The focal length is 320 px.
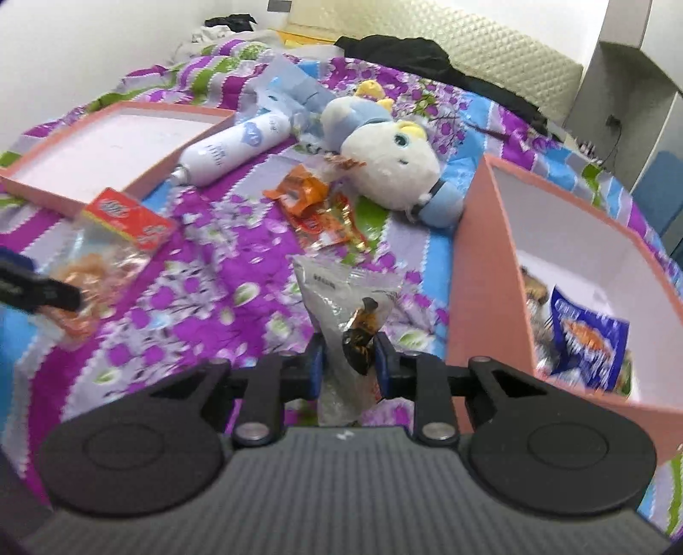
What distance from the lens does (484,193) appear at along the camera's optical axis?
1.013 feet

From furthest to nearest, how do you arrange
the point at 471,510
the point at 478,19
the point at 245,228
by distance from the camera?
the point at 478,19 > the point at 245,228 > the point at 471,510

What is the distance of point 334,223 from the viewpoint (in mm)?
358

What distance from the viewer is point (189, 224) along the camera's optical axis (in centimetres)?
29.4

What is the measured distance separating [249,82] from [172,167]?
0.336 m

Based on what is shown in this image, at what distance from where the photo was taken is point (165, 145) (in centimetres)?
43.7

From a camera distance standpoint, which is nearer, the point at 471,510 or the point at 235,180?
the point at 471,510

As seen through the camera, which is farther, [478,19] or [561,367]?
[478,19]

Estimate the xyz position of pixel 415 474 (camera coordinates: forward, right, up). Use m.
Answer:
(0.044, 0.012, -0.035)

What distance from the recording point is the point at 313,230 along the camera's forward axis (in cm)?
34.1

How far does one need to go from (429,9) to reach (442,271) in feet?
5.898

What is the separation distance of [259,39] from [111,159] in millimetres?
892

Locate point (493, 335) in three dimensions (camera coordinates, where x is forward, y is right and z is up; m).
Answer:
(0.181, 0.092, -0.045)

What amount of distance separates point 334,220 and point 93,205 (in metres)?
0.276

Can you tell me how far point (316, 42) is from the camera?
146.6cm

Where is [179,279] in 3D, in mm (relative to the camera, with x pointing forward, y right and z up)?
(261, -154, -14)

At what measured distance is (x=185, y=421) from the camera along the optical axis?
5.4 centimetres

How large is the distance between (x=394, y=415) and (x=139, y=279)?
0.802 feet

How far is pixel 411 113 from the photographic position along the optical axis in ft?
1.880

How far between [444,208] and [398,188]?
65mm

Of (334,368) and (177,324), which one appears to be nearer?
(334,368)

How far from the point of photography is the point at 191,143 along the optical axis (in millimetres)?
403

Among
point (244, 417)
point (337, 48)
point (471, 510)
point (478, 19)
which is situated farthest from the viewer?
point (478, 19)
